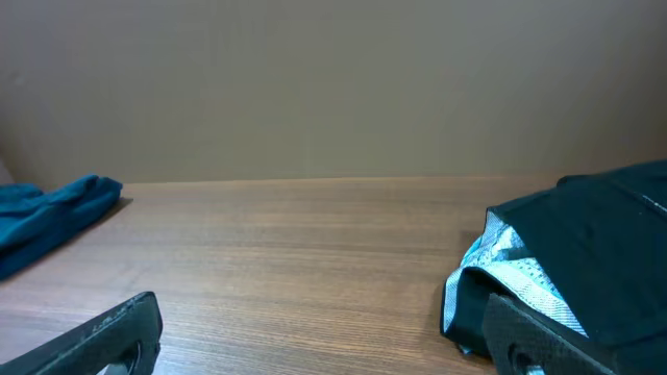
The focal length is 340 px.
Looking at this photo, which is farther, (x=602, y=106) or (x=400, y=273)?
(x=602, y=106)

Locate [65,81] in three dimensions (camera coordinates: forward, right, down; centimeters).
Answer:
(69.3, -54.9, -21.6)

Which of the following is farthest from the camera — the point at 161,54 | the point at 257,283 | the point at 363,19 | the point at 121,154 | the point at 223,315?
the point at 121,154

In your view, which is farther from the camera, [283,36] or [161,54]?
[161,54]

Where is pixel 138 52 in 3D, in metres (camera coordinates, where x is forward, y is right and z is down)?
(0.624, -0.358, -0.249)

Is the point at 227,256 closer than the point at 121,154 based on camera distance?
Yes

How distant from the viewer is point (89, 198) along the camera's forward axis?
604 mm

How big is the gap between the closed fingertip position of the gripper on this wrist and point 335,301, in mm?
277

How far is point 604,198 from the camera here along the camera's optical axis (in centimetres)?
30.0

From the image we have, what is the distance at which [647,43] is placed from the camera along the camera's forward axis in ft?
1.465

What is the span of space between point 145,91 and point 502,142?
0.666 m

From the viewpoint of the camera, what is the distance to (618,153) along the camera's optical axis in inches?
20.55

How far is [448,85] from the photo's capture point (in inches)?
20.89

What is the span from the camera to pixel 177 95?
0.647m

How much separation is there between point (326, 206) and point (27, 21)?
0.682m

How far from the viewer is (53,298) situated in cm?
42.7

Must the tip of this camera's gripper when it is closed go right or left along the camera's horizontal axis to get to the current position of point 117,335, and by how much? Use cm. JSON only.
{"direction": "left", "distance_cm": 4.7}

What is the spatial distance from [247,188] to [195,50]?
0.870 ft

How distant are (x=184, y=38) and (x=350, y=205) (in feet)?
1.357

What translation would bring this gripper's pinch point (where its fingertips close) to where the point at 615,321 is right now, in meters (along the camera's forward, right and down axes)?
(0.128, 0.190, 0.055)

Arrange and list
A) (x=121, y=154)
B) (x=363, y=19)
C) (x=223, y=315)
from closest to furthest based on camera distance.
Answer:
(x=223, y=315) < (x=363, y=19) < (x=121, y=154)

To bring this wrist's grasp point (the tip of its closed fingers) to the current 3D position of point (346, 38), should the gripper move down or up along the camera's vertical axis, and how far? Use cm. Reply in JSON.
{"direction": "up", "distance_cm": 26.8}

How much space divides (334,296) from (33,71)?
0.793 meters

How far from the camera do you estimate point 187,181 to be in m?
0.736

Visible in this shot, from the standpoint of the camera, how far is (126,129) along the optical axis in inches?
28.08

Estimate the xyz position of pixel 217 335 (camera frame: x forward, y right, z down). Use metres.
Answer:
(0.336, -0.113, 0.150)

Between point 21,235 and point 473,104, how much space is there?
2.371 ft
